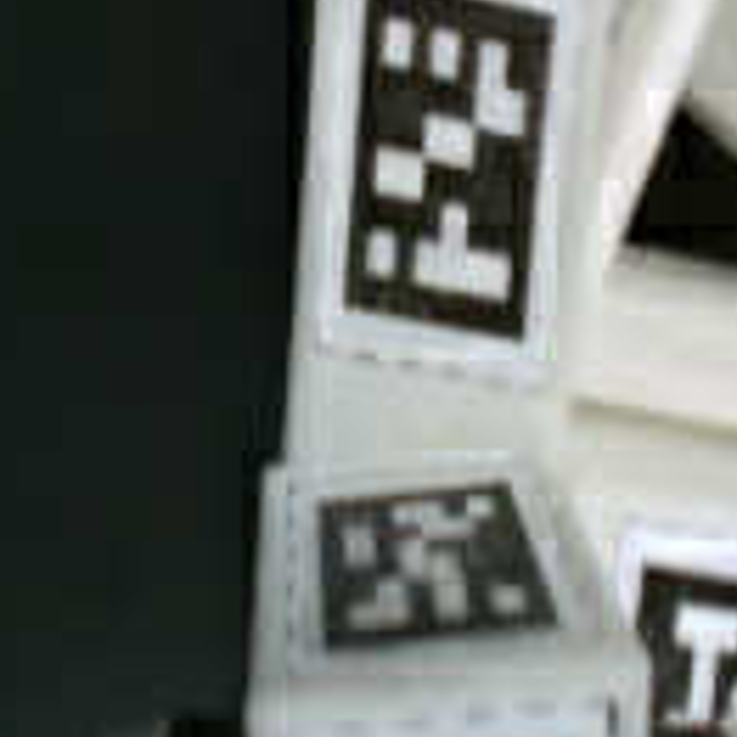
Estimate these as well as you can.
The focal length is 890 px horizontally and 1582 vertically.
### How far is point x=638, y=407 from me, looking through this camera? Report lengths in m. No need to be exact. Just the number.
0.13

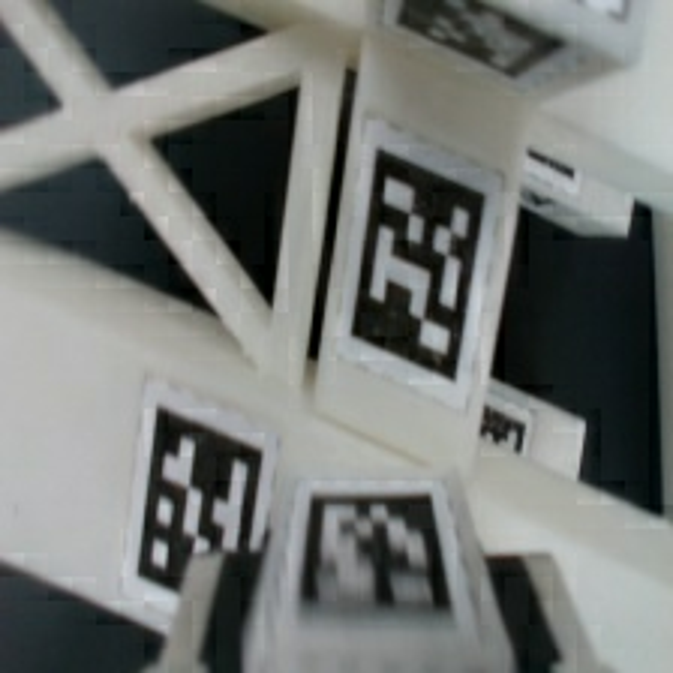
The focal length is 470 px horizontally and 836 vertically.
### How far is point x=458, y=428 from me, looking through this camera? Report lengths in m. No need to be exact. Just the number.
0.09

